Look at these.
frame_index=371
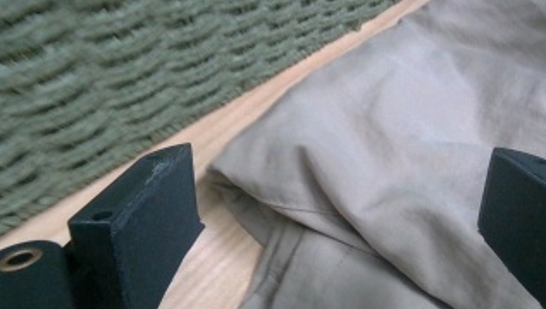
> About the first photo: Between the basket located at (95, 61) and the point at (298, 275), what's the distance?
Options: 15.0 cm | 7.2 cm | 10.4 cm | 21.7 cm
10.4 cm
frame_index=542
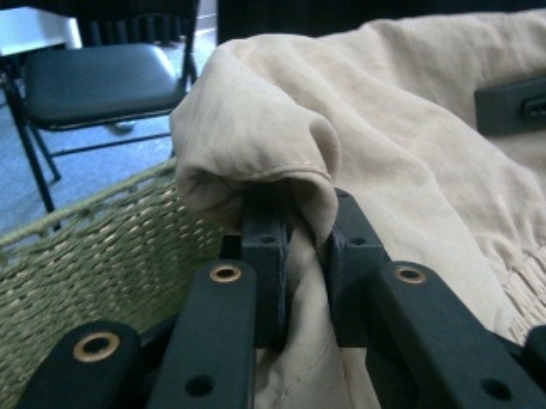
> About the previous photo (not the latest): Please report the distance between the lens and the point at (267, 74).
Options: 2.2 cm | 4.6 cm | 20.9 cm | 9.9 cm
20.9 cm
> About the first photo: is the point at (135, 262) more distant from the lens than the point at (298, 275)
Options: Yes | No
No
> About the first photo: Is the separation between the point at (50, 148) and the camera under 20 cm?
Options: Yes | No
Yes
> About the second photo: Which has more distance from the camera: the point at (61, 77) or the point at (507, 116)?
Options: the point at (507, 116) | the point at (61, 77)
the point at (61, 77)
